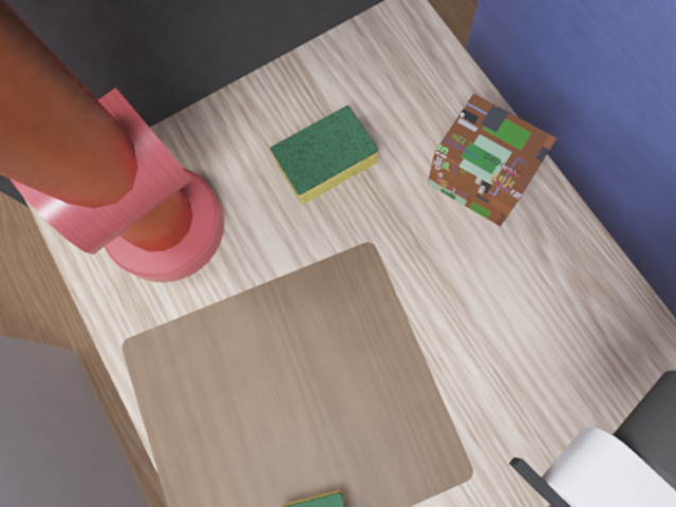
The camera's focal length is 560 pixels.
The camera's distance to the sponge at 324,154 comes out to 0.672 m.
The camera sees the box at 488,158 at a depth of 0.597 m.
Looking through the camera, point 165,241 is about 0.634 m away.
Comparing how far point 404,198 and point 72,450 are from the camera, the nearer is point 404,198.
Comparing how far point 116,35 and point 378,56 are from the camera, the nearer is point 116,35.
Point 632,356 has a depth from the camera of 0.622 m.
